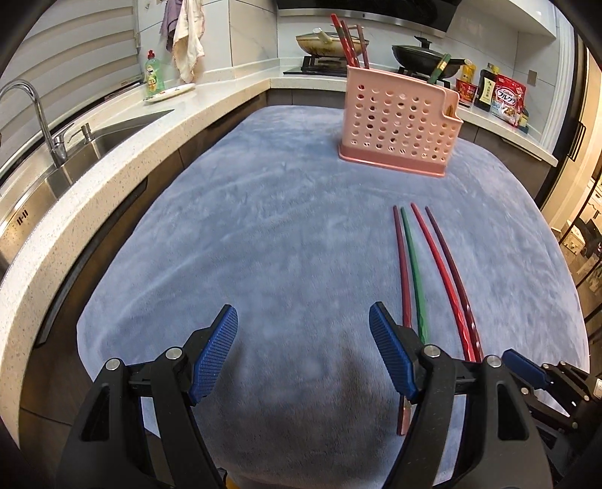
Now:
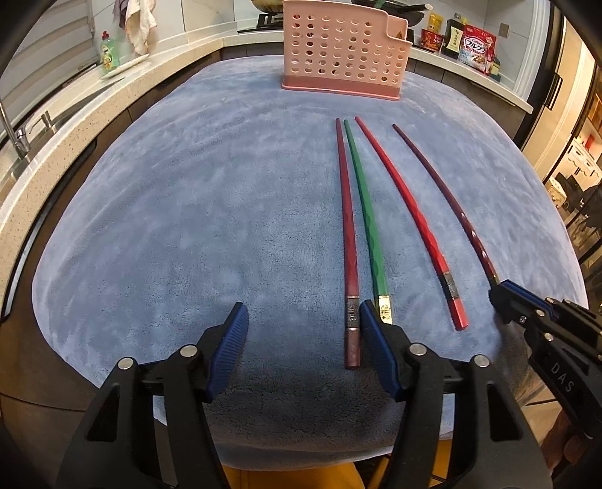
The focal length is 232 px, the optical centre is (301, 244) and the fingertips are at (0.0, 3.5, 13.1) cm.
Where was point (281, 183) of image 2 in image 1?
[352, 280]
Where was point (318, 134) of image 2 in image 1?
[380, 223]
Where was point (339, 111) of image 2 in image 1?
[396, 194]
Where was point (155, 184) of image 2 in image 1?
[228, 261]
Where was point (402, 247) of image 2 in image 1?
[444, 343]
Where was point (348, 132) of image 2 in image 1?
[405, 223]
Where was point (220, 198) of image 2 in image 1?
[299, 291]
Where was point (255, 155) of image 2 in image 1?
[327, 246]
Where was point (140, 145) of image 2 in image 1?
[201, 204]
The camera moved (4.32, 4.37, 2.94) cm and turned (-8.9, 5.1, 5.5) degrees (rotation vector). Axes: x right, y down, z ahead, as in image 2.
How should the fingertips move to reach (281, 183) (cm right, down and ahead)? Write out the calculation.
In image 1: (352, 280)
Lens distortion: small
Corrected for the turn = (352, 280) rotated by (8.9, -5.1, -5.5) degrees = (332, 240)
Shift in y = 240 − 183 = 57 px
Pixels from centre = 240 − 244 = -4 px
Depth = (focal length × move down − pixels from centre × move ahead) / shift = (232 × 4.37 − (-4) × 2.94) / 57 = (1013.84 − (-11.76)) / 57 = 1025.6 / 57 = 18.0 cm
Right of the camera = (x − centre x) × depth / focal length = (281 − 301) × 18.0 / 232 = -1.6 cm
Down from the camera = (y − centre y) × depth / focal length = (183 − 244) × 18.0 / 232 = -4.7 cm
From the fingertips = (right, down, depth) − fingertips = (-1.6, -4.7, 18.0) − (0.0, 3.5, 13.1) = (-1.6, -8.2, 4.9) cm
If I closed now, would that point be between the fingertips? no
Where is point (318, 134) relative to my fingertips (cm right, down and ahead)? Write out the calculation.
In image 1: (380, 223)
Lens distortion: too large to triangulate
Estimated depth ≈ 21.3 cm
Right of the camera ≈ 1.7 cm
Down from the camera ≈ -11.0 cm
From the fingertips = (right, down, depth) − fingertips = (1.7, -11.0, 21.3) − (0.0, 3.5, 13.1) = (1.7, -14.5, 8.2) cm
If I closed now, would that point be between the fingertips? no
